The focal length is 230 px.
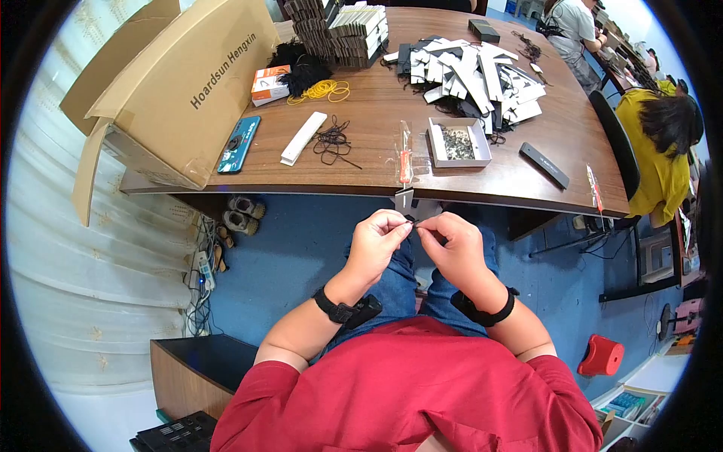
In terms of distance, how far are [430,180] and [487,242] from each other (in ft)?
0.795

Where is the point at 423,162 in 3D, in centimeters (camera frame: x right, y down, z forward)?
(11.3, -10.3, 40.2)

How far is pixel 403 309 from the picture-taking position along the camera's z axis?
0.498 metres

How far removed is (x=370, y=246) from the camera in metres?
0.310

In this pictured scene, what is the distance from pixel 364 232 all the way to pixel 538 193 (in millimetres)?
362

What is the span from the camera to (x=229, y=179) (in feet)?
1.486

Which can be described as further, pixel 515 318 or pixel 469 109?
pixel 469 109

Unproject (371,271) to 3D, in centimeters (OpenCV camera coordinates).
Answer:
(1.4, 7.0, 30.6)

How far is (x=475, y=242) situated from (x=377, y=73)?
47.2cm

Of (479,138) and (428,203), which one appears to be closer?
(479,138)

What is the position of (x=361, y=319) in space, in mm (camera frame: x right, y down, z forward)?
(1, 169, 364)

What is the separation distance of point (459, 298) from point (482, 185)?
0.204 metres

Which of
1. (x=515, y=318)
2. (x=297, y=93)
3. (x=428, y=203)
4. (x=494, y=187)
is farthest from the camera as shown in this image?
(x=428, y=203)

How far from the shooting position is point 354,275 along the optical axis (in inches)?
12.30

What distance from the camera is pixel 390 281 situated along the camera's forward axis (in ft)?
1.694

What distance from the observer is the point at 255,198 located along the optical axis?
4.011 feet

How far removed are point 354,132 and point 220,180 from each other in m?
0.321

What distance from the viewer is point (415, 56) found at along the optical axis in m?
0.468

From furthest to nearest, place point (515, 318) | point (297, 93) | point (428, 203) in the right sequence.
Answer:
point (428, 203), point (297, 93), point (515, 318)

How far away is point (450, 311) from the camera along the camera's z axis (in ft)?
1.518

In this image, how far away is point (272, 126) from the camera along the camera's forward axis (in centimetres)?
48.6

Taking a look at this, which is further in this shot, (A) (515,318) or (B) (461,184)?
(B) (461,184)

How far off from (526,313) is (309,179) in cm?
44.4
